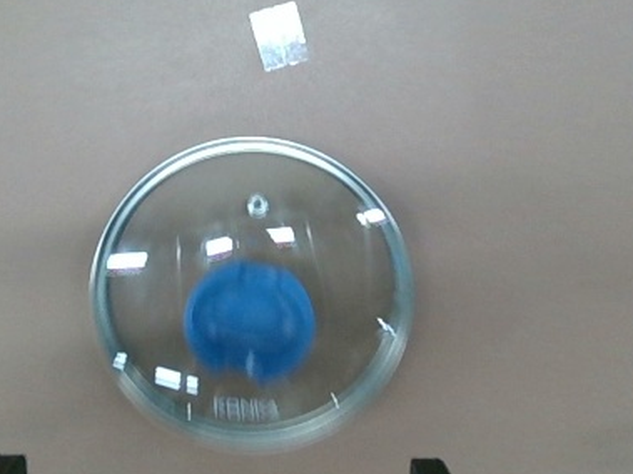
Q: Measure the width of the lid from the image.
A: 17.5 centimetres
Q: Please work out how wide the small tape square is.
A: 2.6 centimetres
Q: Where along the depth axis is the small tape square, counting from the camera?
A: 33.2 centimetres
